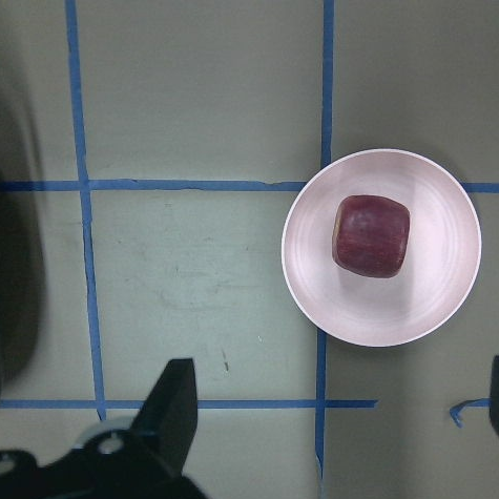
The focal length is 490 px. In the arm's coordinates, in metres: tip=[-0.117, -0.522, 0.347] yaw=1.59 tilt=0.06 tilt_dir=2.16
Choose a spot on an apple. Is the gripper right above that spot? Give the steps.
Apple: at (372, 228)
Where the gripper would land: (308, 231)
Error right in the picture ≈ 0.052 m
Error up in the picture ≈ 0.011 m
Picture right, in the arm's axes = (cos(yaw), sin(yaw)) = (cos(1.59), sin(1.59)) = (-0.019, 1.000)
Picture up, in the arm's axes = (-sin(yaw), cos(yaw)) = (-1.000, -0.019)
Move = error right * picture right + error up * picture up = 0.052 * (-0.019, 1.000) + 0.011 * (-1.000, -0.019) = (-0.012, 0.052) m
Target = tip + move = (-0.117, -0.522) + (-0.012, 0.052) = (-0.129, -0.470) m
Distance to move = sqrt((-0.012)^2 + 0.052^2) = 0.053 m
Lined up (within 0.02 m)? 0.053 >= 0.02, so no
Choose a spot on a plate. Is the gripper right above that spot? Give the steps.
Plate: at (362, 310)
Where the gripper would land: (308, 231)
Error right in the picture ≈ 0.054 m
Error up in the picture ≈ -0.083 m
Picture right, in the arm's axes = (cos(yaw), sin(yaw)) = (cos(1.59), sin(1.59)) = (-0.019, 1.000)
Picture up, in the arm's axes = (-sin(yaw), cos(yaw)) = (-1.000, -0.019)
Move = error right * picture right + error up * picture up = 0.054 * (-0.019, 1.000) + (-0.083) * (-1.000, -0.019) = (0.082, 0.056) m
Target = tip + move = (-0.117, -0.522) + (0.082, 0.056) = (-0.035, -0.466) m
Distance to move = sqrt(0.082^2 + 0.056^2) = 0.099 m
Lined up (within 0.02 m)? 0.099 >= 0.02, so no
